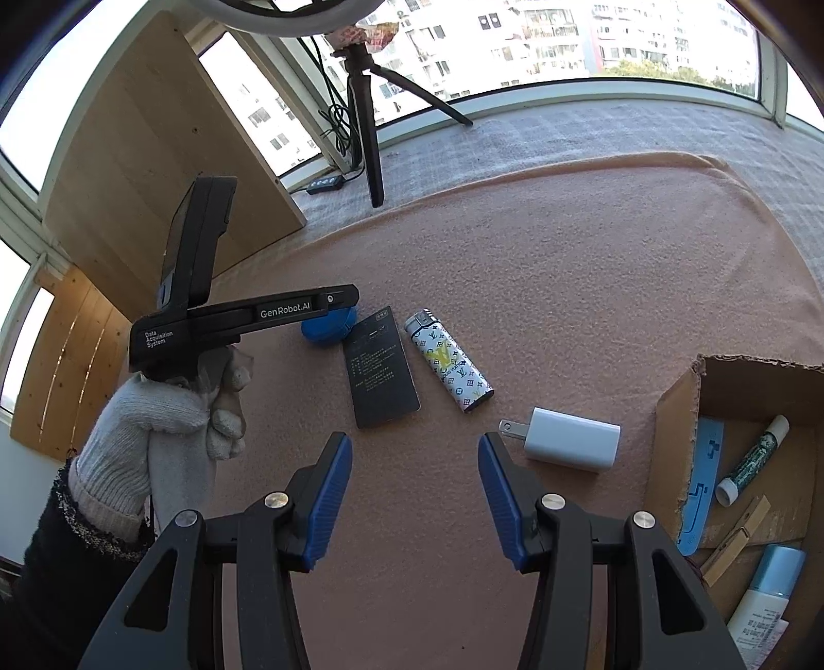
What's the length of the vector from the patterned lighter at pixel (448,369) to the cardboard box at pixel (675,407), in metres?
The real-world distance between the patterned lighter at pixel (448,369) and the cardboard box at pixel (675,407) is approximately 0.137 metres.
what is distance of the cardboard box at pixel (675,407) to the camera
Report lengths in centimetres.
Seen from the camera, the cardboard box at pixel (675,407) lies at a depth of 11.1 centimetres.
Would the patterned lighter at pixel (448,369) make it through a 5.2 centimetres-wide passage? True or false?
True
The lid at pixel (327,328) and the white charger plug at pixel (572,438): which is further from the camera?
Between the lid at pixel (327,328) and the white charger plug at pixel (572,438), the greater distance from the camera belongs to the lid.
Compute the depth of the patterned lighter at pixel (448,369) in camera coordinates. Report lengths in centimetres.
Looking through the camera, the patterned lighter at pixel (448,369) is about 20.2 centimetres away.
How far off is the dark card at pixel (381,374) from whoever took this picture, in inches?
The depth of the dark card at pixel (381,374) is 9.1 inches.
